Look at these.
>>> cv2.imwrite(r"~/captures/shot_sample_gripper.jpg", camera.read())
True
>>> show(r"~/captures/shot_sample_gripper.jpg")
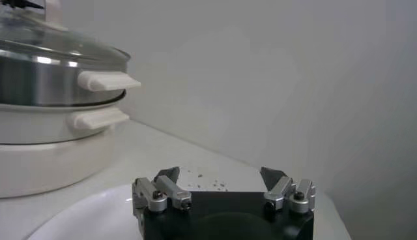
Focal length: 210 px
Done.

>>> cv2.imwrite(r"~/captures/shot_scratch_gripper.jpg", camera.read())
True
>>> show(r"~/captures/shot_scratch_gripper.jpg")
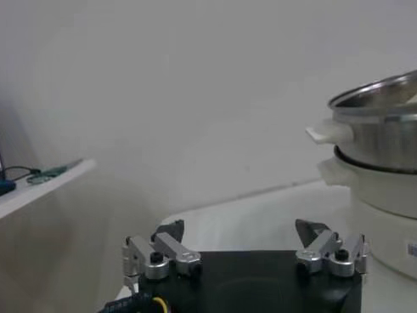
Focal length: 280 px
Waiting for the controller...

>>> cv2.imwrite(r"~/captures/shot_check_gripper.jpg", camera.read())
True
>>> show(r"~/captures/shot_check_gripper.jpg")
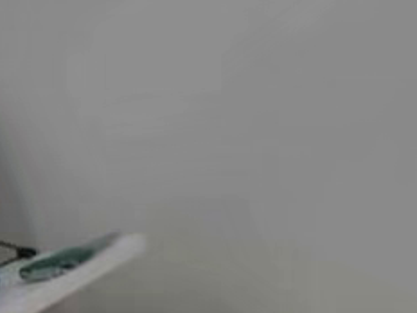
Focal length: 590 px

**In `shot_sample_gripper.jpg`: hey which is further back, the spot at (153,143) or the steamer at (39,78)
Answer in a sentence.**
Comparing the spot at (153,143) with the steamer at (39,78), the object at greater depth is the spot at (153,143).

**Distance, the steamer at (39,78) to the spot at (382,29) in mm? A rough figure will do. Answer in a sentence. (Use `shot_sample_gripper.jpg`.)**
A straight line from the steamer at (39,78) to the spot at (382,29) would be 660 millimeters long.

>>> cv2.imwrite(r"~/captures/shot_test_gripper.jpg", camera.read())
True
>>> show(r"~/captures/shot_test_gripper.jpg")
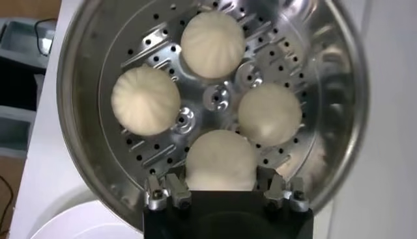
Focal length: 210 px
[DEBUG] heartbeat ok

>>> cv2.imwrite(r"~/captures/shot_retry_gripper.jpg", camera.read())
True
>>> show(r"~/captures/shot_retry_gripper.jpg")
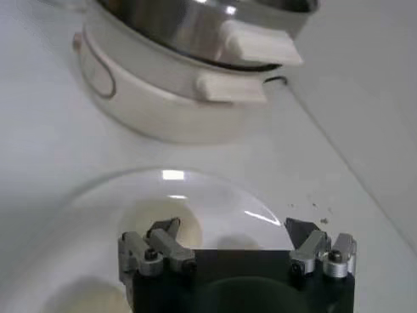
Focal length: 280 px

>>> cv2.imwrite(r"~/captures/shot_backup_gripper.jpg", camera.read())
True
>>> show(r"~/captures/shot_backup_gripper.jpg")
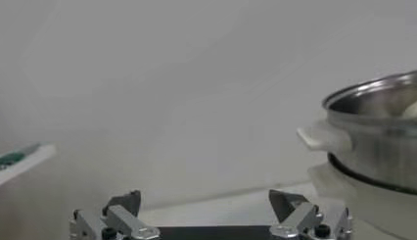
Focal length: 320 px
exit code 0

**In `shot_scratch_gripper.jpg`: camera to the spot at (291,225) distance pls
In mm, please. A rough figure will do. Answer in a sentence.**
The z-distance from the camera to the spot at (291,225) is 521 millimeters.

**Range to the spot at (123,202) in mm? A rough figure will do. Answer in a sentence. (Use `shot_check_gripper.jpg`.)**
Along the camera's viewing axis, the spot at (123,202) is 821 millimeters out.

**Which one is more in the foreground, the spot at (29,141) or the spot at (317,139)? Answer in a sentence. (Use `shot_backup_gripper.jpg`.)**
Out of the spot at (29,141) and the spot at (317,139), closest to the camera is the spot at (317,139).

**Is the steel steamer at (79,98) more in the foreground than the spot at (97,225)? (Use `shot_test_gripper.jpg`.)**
Yes.

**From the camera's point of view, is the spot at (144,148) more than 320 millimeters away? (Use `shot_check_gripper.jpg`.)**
Yes.

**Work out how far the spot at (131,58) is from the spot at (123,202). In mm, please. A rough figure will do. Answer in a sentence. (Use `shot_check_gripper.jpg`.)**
Going straight from the spot at (131,58) to the spot at (123,202) covers 187 millimeters.

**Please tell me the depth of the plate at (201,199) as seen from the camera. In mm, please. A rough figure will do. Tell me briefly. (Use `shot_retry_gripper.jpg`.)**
The depth of the plate at (201,199) is 354 millimeters.

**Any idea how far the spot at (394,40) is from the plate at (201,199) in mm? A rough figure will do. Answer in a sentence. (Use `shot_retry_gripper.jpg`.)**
A straight line from the spot at (394,40) to the plate at (201,199) would be 416 millimeters long.

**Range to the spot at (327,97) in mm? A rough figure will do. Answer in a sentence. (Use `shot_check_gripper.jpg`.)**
The distance between the lens and the spot at (327,97) is 699 millimeters.

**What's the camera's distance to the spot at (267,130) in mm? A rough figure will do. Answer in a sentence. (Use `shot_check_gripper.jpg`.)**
The distance between the lens and the spot at (267,130) is 733 millimeters.

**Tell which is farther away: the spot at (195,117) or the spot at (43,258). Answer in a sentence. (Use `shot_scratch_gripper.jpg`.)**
Measured from the camera, the farther of the spot at (195,117) and the spot at (43,258) is the spot at (43,258).

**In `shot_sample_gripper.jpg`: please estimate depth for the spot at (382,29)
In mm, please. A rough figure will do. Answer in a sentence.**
From where the picture was taken, the spot at (382,29) is about 480 millimeters away.

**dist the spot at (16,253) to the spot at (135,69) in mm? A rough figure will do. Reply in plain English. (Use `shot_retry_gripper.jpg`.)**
Straight-line distance, the spot at (16,253) to the spot at (135,69): 224 millimeters.

